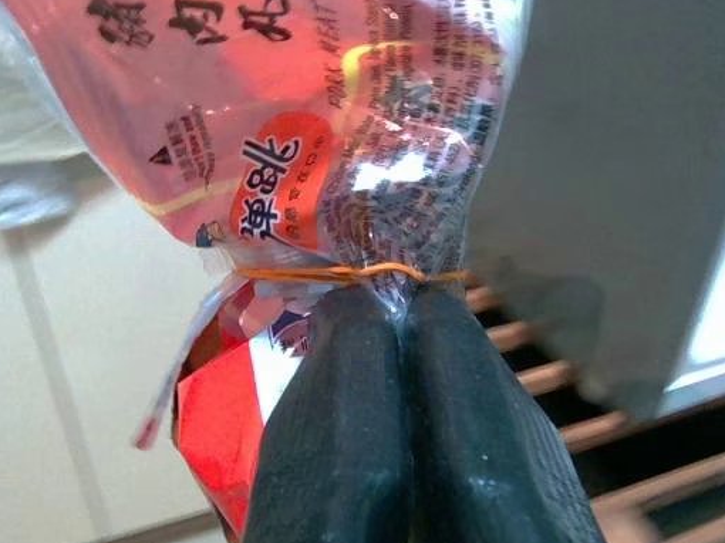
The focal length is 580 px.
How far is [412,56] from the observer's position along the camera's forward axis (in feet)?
0.311

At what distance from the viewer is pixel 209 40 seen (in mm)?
89

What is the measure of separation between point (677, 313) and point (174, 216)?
0.261m

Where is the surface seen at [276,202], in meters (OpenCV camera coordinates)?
(-0.016, -0.012, 0.104)

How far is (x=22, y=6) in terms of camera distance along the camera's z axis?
8.1 centimetres

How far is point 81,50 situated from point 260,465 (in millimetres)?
68

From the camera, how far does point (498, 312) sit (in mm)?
429

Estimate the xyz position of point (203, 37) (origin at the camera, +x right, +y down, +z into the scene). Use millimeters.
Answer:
(-25, -37, 89)

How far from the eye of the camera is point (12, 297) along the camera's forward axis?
613 millimetres

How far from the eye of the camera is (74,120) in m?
0.095

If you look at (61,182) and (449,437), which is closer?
(449,437)

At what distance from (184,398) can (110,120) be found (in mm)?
58

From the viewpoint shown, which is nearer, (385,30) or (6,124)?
(385,30)

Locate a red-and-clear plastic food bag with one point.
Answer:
(299, 103)

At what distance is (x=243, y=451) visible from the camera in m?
0.107

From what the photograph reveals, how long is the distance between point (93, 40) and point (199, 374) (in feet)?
0.215

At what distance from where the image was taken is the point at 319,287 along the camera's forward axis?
0.344 feet
